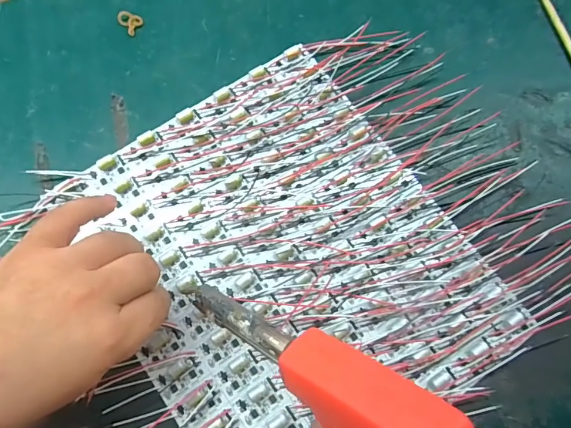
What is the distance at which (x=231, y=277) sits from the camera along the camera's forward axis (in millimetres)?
290

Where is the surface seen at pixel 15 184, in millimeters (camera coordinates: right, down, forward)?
(-205, -22, 304)

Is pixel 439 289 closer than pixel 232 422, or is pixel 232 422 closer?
pixel 232 422

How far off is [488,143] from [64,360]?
33.4 centimetres

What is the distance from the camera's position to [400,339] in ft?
0.925

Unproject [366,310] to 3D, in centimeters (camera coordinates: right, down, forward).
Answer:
(5.8, 7.0, 28.6)

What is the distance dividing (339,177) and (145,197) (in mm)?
149

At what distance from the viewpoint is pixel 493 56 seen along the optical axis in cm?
36.2

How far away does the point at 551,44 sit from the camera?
0.367 m

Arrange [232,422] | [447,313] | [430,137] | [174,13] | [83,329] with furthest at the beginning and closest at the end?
1. [174,13]
2. [430,137]
3. [447,313]
4. [232,422]
5. [83,329]

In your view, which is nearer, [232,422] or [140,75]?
[232,422]

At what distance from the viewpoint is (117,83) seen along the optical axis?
1.098 ft

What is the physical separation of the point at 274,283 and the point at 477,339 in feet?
0.485

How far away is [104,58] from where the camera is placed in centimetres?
34.1

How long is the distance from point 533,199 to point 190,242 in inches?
10.54

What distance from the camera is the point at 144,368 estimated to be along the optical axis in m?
0.269

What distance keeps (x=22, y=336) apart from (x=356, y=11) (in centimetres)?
35.2

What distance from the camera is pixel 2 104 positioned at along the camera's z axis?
1.060 ft

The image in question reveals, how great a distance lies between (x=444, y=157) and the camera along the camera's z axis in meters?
0.327

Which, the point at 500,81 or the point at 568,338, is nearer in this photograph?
the point at 568,338

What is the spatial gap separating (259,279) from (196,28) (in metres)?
0.226

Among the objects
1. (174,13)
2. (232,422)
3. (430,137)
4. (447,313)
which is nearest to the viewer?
(232,422)

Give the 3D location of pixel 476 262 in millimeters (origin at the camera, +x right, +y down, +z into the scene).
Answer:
(140, 36, 298)
